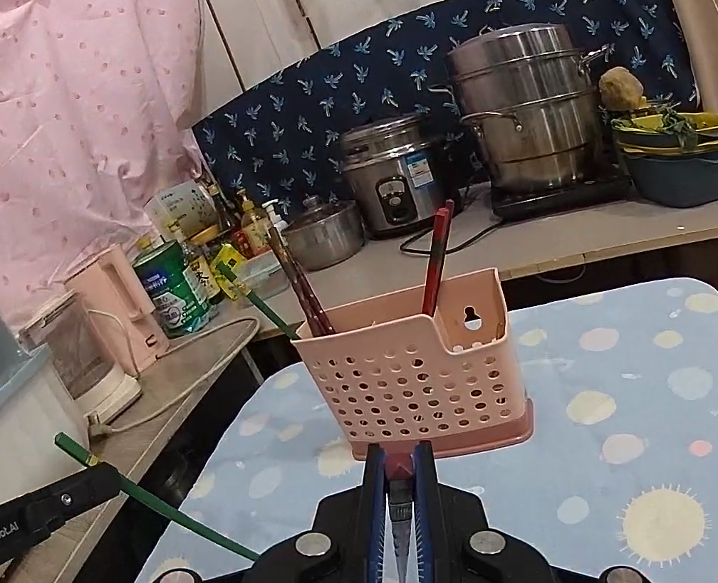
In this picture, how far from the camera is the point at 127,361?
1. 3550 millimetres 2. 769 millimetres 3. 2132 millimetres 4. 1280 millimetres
2
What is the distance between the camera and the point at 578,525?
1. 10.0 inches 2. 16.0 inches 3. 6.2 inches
1
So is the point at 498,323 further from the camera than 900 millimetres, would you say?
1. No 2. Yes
1
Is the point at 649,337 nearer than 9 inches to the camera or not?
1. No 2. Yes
1
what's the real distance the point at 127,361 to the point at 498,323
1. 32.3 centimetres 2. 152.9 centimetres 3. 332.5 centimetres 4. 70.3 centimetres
4
